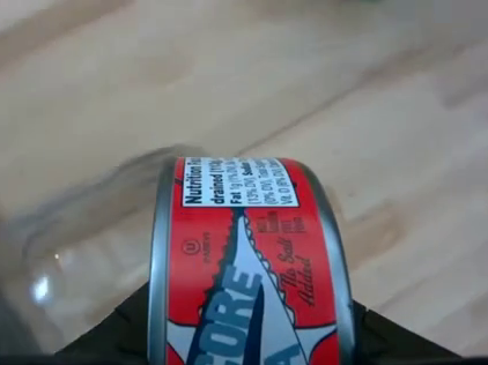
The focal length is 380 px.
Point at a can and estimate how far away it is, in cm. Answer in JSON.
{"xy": [251, 341], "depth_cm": 6.1}
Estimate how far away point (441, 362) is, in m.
0.04
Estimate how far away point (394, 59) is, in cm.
32.6
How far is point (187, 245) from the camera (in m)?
0.07
